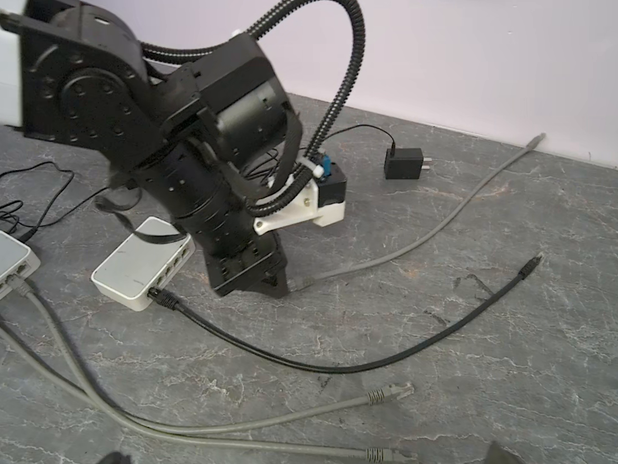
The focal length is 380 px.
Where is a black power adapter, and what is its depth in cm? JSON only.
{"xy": [404, 164], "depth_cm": 52.6}
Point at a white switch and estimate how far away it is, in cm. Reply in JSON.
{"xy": [141, 273], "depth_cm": 42.0}
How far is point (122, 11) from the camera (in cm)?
76.8
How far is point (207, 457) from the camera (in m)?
0.325
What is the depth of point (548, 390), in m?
0.358
